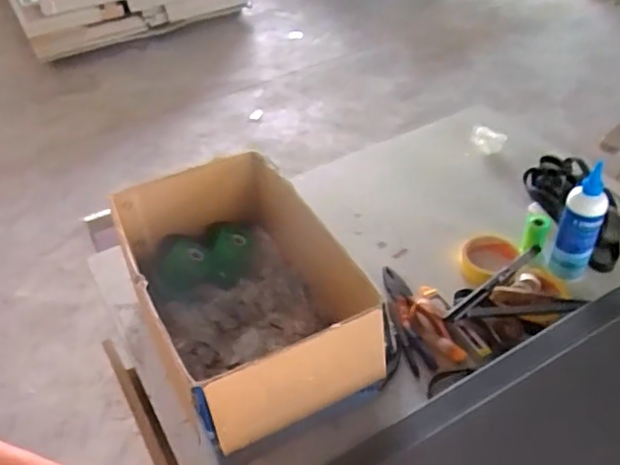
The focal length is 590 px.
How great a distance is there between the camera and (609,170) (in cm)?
114.1

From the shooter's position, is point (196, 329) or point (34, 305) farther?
point (34, 305)

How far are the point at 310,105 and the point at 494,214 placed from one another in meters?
1.752

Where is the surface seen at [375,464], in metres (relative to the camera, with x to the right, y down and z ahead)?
(0.066, 0.236, 0.597)

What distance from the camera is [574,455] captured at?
0.550 meters

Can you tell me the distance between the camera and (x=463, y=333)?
824 mm

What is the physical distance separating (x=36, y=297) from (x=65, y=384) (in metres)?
0.339

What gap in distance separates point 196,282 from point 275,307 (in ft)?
0.398

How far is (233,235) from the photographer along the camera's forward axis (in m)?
0.898

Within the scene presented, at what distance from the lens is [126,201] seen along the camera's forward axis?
823 millimetres

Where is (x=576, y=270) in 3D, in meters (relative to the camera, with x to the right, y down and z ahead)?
(0.402, 0.057, 0.889)

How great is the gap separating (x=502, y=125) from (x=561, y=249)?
1.458ft

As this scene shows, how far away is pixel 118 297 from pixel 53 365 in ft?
2.871

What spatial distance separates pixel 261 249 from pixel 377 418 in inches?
12.00

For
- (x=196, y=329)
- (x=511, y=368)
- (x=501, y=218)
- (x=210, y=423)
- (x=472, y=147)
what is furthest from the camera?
(x=472, y=147)

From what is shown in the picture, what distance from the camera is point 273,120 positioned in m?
2.522

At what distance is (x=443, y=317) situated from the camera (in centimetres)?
85.3

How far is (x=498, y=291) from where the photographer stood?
33.24 inches

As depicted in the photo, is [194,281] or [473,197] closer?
[194,281]

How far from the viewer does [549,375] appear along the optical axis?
640 mm

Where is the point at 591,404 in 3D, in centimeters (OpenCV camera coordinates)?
(28.2, 17.2, 58.7)

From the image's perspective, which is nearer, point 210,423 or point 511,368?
point 210,423

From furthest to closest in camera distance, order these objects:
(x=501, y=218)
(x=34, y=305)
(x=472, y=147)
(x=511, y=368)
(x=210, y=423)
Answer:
(x=34, y=305)
(x=472, y=147)
(x=501, y=218)
(x=511, y=368)
(x=210, y=423)
